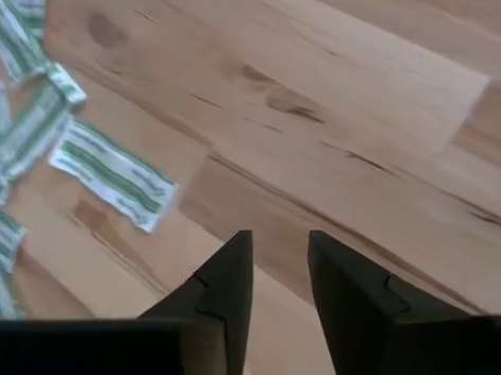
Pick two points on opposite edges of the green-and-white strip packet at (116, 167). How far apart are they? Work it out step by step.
Actual span ≈ 3.4 cm
Opposite edges: (98, 195), (128, 151)
Apparent span = √((128 - 98)² + (195 - 151)²) = 53 px
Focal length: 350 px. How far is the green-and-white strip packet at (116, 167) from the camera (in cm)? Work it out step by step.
Depth = focal length × actual span / apparent span = 350 × 3.4 / 53 = 22.5 cm
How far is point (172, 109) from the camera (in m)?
0.197
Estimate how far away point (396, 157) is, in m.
0.159
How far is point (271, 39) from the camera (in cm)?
17.8
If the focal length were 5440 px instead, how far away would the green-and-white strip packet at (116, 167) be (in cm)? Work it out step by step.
Depth = focal length × actual span / apparent span = 5440 × 3.4 / 53 = 349.0 cm
